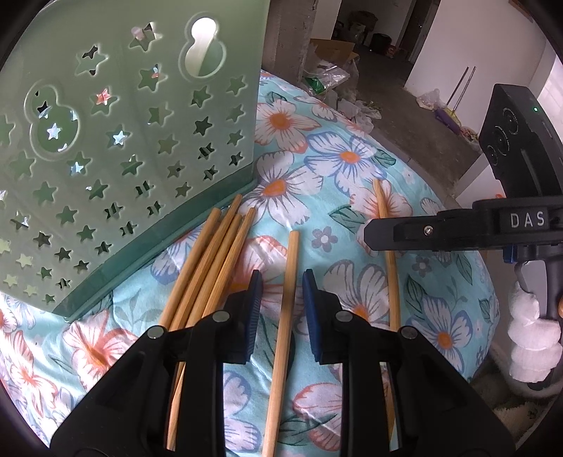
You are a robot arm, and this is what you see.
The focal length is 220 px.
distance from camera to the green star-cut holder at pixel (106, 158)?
~6 centimetres
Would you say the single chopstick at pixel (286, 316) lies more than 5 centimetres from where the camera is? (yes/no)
yes
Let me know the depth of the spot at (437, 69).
~140 centimetres
